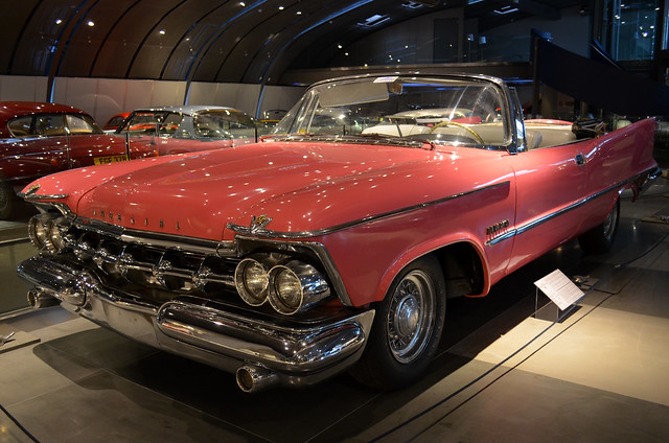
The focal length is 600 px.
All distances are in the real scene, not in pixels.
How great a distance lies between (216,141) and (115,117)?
7.84 meters

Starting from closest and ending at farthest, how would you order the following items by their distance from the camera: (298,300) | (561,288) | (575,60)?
(298,300), (561,288), (575,60)

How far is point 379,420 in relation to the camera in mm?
2568

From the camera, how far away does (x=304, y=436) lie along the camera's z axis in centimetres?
247

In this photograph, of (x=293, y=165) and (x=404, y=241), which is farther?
(x=293, y=165)

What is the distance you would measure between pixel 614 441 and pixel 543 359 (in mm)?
779

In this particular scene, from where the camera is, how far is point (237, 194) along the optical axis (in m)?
2.57

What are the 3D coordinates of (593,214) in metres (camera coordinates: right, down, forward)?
(1.96, -0.05, 4.54)

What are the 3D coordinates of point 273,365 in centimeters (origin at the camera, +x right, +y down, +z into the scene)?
(-22, 52, 217)

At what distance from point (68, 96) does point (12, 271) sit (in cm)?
1647

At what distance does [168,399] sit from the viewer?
282 cm

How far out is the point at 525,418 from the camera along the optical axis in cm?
255

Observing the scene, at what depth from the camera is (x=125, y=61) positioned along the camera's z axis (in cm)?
2003

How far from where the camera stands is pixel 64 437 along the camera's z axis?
8.24ft

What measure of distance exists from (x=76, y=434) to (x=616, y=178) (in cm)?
425

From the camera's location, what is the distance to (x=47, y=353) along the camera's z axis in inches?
134

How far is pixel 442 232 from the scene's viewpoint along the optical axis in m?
2.79

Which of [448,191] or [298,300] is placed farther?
[448,191]

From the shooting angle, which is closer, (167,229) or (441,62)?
(167,229)

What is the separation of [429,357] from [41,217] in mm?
2243

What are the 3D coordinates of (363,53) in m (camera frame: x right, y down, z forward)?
(1.14, -6.63, 23.62)

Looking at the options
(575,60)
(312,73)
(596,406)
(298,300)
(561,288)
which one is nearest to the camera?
(298,300)

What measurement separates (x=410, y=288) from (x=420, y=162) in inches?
25.8
